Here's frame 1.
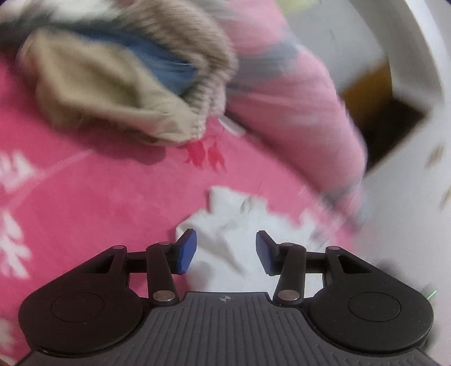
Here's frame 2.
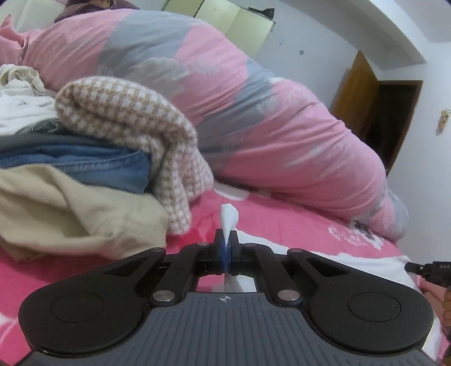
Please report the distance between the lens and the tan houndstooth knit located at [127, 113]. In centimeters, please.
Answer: 17.6
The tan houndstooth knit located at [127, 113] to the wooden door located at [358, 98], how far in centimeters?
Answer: 248.7
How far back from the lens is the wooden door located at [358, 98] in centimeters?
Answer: 188.7
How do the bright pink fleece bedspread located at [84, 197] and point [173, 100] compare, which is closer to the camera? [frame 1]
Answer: bright pink fleece bedspread located at [84, 197]
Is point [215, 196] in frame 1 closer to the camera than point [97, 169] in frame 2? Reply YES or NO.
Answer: NO
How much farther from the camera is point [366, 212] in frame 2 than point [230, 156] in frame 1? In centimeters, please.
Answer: 22.7
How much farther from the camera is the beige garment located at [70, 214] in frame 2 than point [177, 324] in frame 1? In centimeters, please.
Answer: 8.3
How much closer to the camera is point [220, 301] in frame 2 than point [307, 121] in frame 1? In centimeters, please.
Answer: 45.4
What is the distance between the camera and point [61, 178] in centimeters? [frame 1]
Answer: 13.5
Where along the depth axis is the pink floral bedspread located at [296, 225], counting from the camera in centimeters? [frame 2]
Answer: 46.7
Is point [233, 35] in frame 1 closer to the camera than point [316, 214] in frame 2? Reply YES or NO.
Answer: YES
